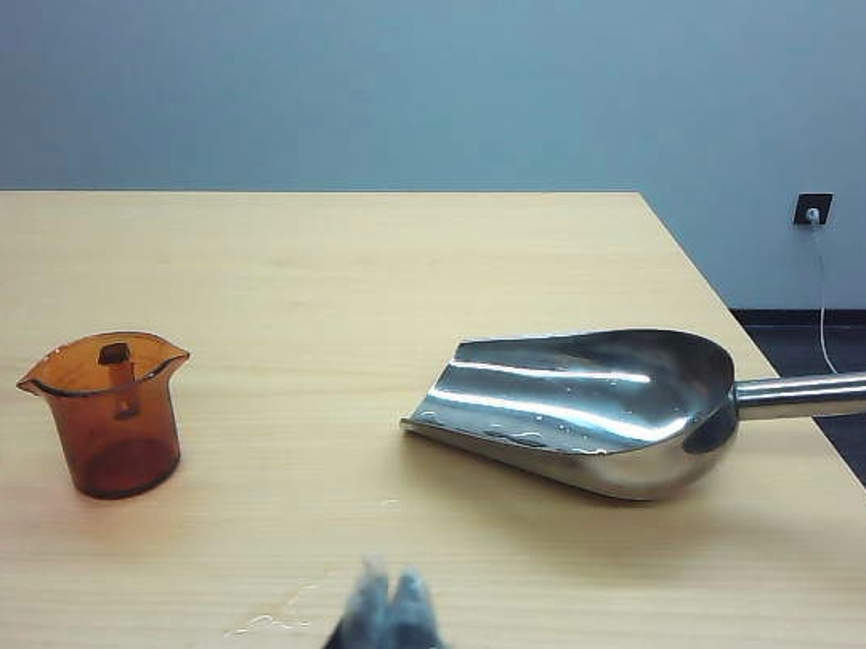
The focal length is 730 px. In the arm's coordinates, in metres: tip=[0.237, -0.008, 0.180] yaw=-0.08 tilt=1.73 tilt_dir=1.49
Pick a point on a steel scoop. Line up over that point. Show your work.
Steel scoop: at (597, 406)
Going straight down, the gripper lands: below the picture
Gap right in the picture ≈ 0.079 m
Gap up in the picture ≈ 0.276 m
Picture right, in the arm's axes = (cos(yaw), sin(yaw)) = (cos(-0.08), sin(-0.08)) = (0.997, -0.080)
Picture up, in the arm's axes = (-sin(yaw), cos(yaw)) = (0.080, 0.997)
Move = gap right · picture right + gap up · picture up = 0.079 · (0.997, -0.080) + 0.276 · (0.080, 0.997) = (0.101, 0.269) m
Target = tip + move = (0.237, -0.008) + (0.101, 0.269) = (0.338, 0.261) m
Length of the move = √(0.101² + 0.269²) = 0.287 m
Already lined up (within 0.02 m)? 0.287 ≥ 0.02, so no
